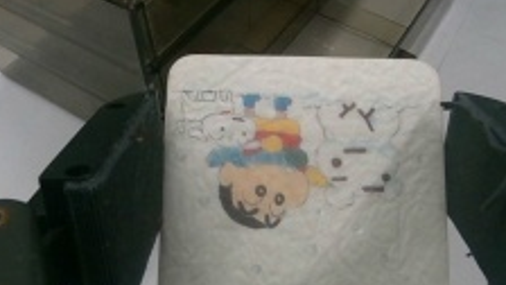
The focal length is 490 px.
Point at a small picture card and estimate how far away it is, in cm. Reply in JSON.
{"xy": [306, 225], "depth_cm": 8.6}
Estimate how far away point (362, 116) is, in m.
0.09
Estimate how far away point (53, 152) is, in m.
0.27
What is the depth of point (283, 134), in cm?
8.8
